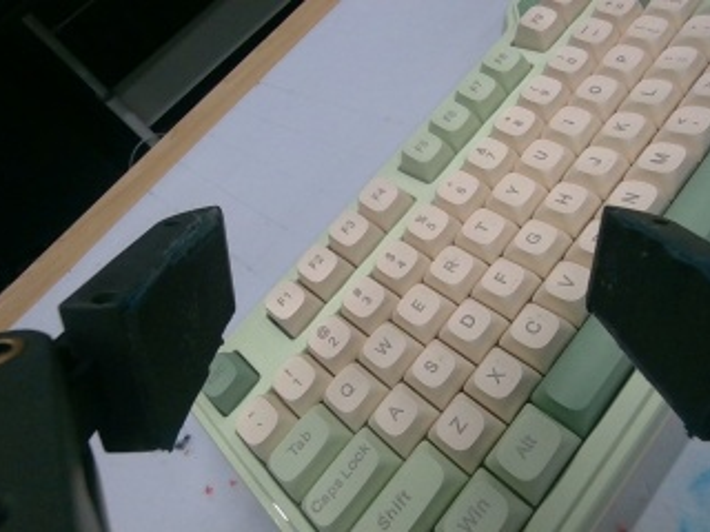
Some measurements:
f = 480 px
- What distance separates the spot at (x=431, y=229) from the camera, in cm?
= 18.0
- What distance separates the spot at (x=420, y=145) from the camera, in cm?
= 20.3
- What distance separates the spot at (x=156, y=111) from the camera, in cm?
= 154.4
